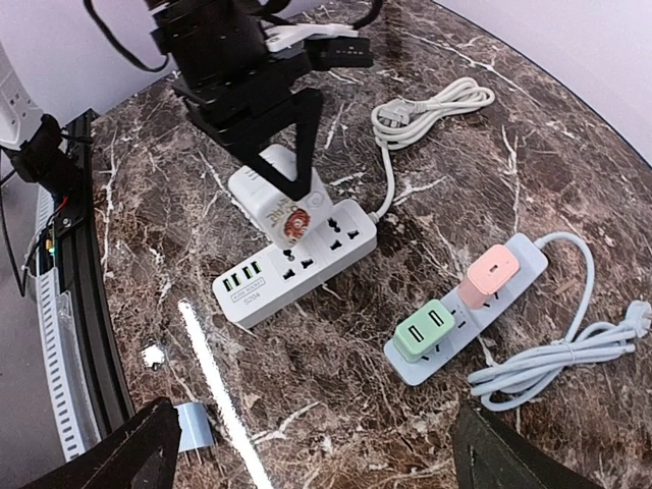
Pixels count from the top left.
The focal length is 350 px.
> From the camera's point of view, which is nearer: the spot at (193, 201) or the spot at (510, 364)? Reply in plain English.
Between the spot at (510, 364) and the spot at (193, 201), the nearer to the camera turns out to be the spot at (510, 364).
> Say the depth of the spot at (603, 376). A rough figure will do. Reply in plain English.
Along the camera's viewing axis, the spot at (603, 376) is 24 centimetres out.
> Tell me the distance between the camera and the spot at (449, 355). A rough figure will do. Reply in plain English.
Relative to the camera, the spot at (449, 355) sits at a depth of 26 centimetres.
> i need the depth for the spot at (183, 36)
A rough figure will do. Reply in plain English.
The picture puts the spot at (183, 36) at a depth of 16 centimetres.
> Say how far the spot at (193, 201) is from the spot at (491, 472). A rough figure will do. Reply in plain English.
From the spot at (193, 201) to the spot at (491, 472) it is 41 centimetres.
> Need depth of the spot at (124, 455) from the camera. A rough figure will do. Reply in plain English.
The distance between the lens and the spot at (124, 455) is 6 centimetres.
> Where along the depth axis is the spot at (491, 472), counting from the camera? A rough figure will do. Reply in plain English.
The range from the camera to the spot at (491, 472) is 7 centimetres.
